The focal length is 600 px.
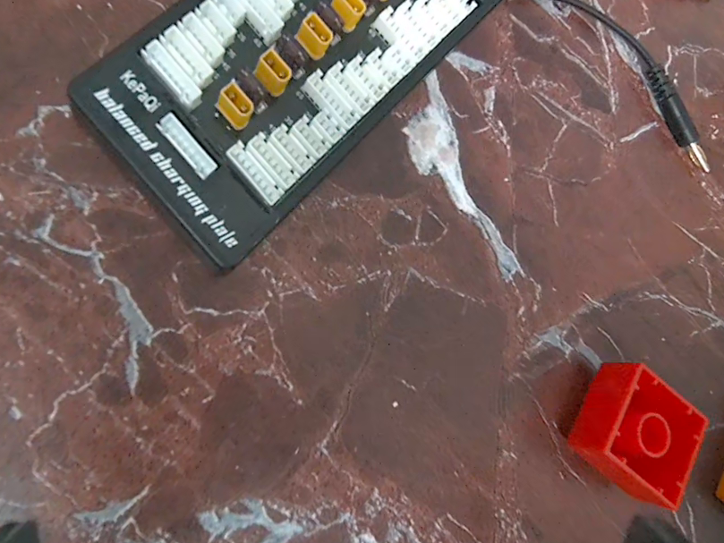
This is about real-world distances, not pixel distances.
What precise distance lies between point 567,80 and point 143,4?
165mm

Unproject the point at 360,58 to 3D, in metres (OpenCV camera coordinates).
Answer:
(-0.001, -0.066, 0.192)

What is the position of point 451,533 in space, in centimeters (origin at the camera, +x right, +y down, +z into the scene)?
(2.8, 7.8, 20.5)

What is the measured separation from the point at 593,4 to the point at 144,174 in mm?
199

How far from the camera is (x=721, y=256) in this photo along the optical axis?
0.850ft

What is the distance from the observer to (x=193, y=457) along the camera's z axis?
0.18m

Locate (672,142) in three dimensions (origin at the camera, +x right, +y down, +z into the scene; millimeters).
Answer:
(130, -52, 258)

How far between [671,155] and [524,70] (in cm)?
7.4

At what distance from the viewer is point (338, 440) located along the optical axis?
0.639 ft

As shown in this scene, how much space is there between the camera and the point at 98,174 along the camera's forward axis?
177 millimetres

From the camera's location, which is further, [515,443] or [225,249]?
[515,443]

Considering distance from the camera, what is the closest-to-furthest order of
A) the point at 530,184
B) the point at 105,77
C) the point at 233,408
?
1. the point at 105,77
2. the point at 233,408
3. the point at 530,184

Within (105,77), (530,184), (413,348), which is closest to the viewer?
(105,77)

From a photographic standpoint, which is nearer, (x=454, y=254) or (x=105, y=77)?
(x=105, y=77)

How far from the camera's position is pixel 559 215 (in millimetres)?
234

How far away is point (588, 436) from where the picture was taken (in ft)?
0.69

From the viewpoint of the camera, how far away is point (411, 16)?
200 millimetres

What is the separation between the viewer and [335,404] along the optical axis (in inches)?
7.70

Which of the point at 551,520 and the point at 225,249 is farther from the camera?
the point at 551,520

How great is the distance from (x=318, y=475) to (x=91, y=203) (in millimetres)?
104

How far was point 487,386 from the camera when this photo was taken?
0.705 ft

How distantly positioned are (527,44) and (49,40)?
17.5cm

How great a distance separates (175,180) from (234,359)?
0.179 ft
